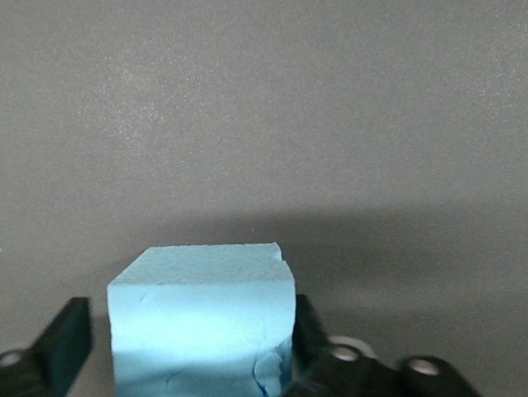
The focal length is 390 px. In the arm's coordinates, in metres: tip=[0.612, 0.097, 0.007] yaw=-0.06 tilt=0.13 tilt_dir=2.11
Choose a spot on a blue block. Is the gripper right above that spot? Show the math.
Blue block: pixel (203, 330)
Where the gripper would land: (190, 325)
Error right in the picture ≈ 0.011 m
Error up in the picture ≈ 0.016 m
Picture right, in the arm's axes = (cos(yaw), sin(yaw)) = (cos(-0.06), sin(-0.06)) = (0.998, -0.060)
Picture up, in the arm's axes = (-sin(yaw), cos(yaw)) = (0.060, 0.998)
Move = error right × picture right + error up × picture up = 0.011 × (0.998, -0.060) + 0.016 × (0.060, 0.998) = (0.012, 0.015) m
Target = tip + move = (0.612, 0.097) + (0.012, 0.015) = (0.624, 0.112) m
Distance to move = √(0.012² + 0.015²) = 0.019 m
Lined up (within 0.02 m)? 0.019 < 0.02, so yes
